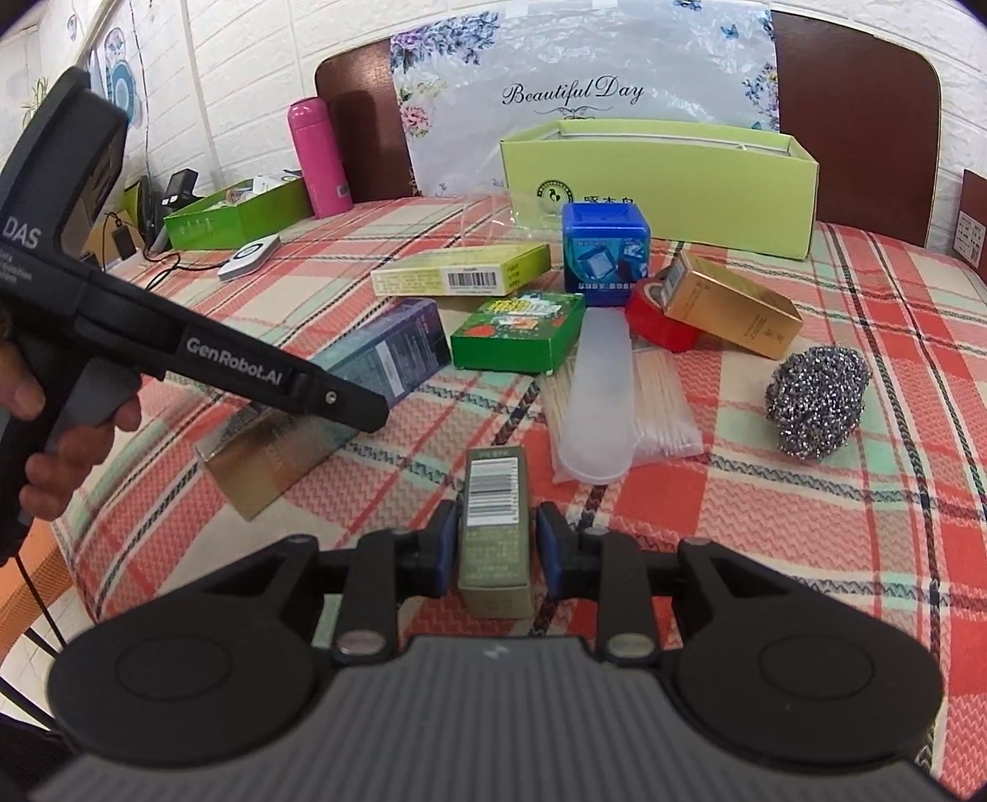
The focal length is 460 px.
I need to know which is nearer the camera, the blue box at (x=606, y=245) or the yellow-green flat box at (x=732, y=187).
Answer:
The blue box is nearer.
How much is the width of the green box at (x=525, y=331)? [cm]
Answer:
That'd be about 6.5 cm.
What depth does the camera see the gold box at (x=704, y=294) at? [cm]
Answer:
The camera is 21.3 cm from the gold box at (x=704, y=294).
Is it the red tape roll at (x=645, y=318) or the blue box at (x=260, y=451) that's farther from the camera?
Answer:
That's the red tape roll.
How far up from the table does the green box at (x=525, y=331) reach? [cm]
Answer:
It's 2.2 cm tall.
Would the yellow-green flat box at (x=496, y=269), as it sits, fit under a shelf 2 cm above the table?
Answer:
no
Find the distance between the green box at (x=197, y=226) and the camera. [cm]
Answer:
Looks like 59.6 cm.
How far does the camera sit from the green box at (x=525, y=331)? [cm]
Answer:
Around 23.5 cm.
